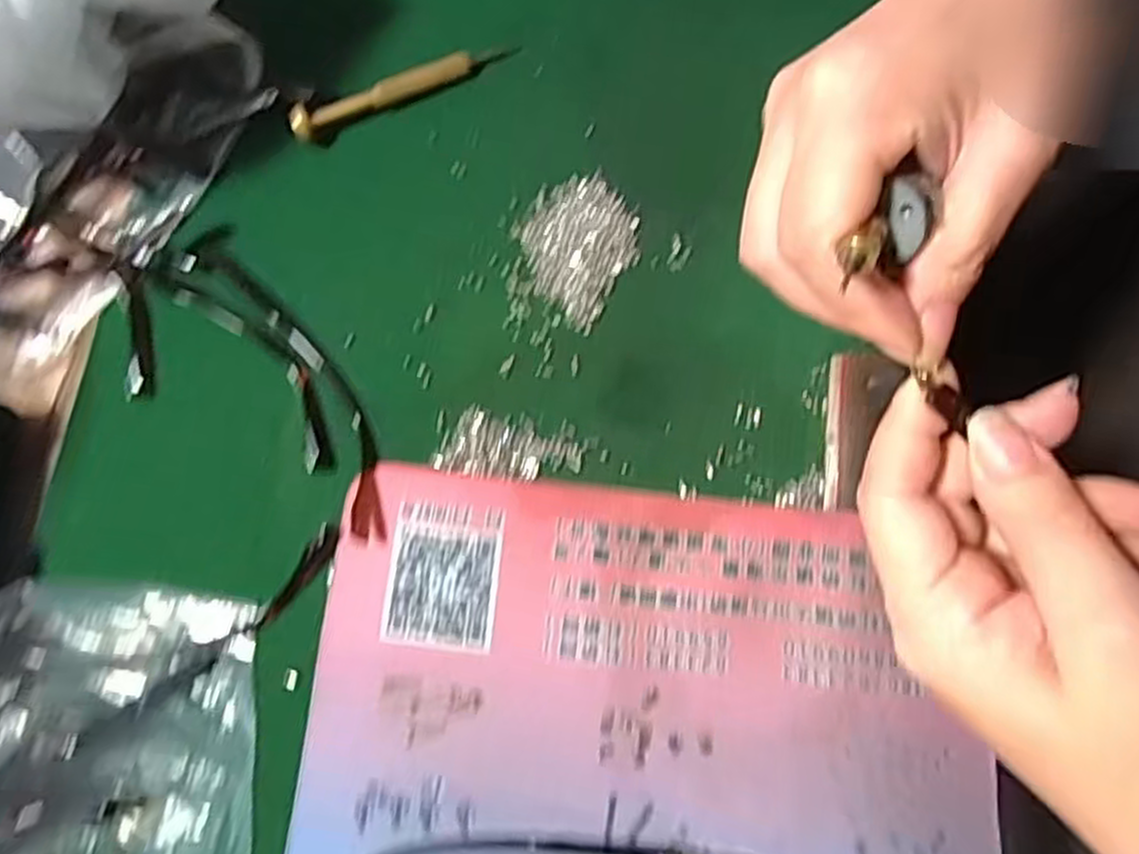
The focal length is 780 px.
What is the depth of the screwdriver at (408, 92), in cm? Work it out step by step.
Edge pixels: (287, 123), (507, 54)
Physical span across the line of sight: about 9.4 cm
Span in pixels = sqrt((507 - 287)^2 + (123 - 54)^2) = 231 px
Distance = focal length * physical span / span in pixels = 780 * 9.4 / 231 = 31.7 cm
